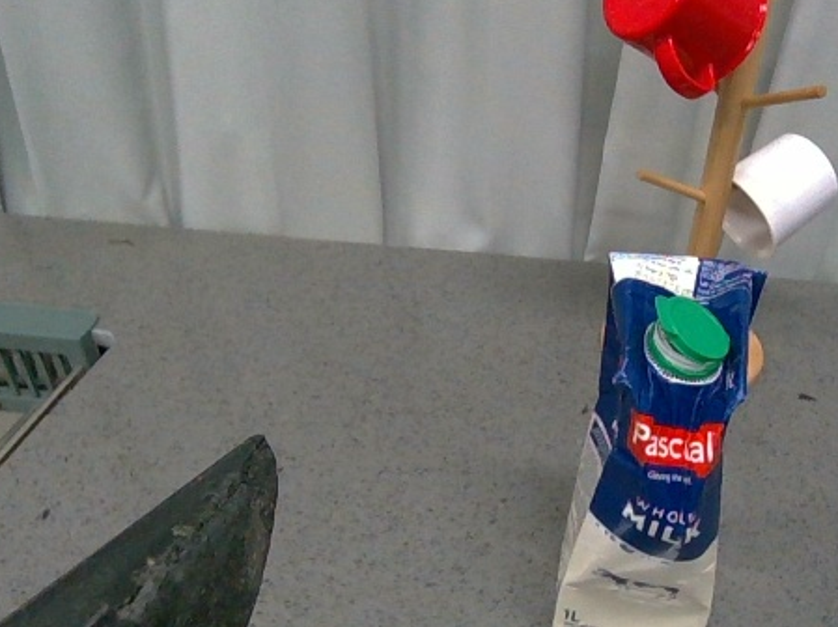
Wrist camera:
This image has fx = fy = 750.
Operator: need to line up on the cup at (689, 8), how much each way
Robot: 8.6cm to the right / 1.7cm up.
Operator: Along the gripper's forward direction, how far do the fingertips have left to the cup at (689, 8)?
Robot: About 35.3cm.
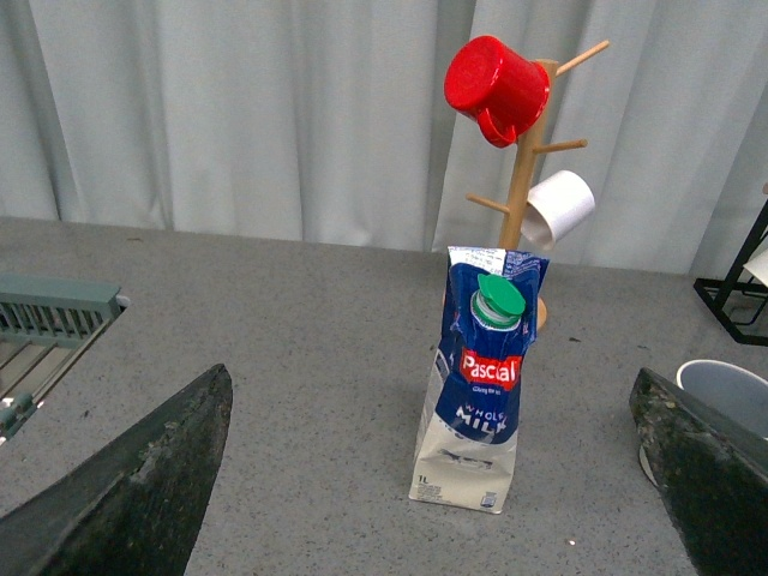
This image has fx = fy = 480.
Operator: need to line up on the cup at (499, 89), how much each way
Robot: 8.7cm to the right / 1.7cm up.
Operator: Along the gripper's forward direction, how far do the fingertips have left to the cup at (499, 89)?
Robot: About 35.3cm.
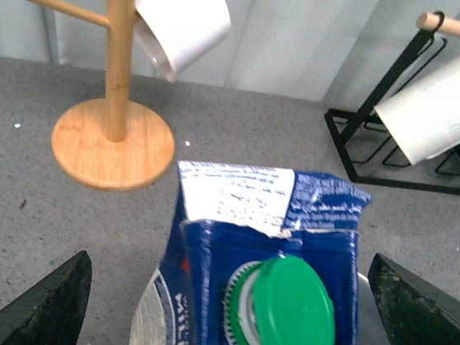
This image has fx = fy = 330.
Operator: Along the gripper's forward direction, how far do the fingertips have left to the cup at (422, 116)?
Robot: About 26.1cm.
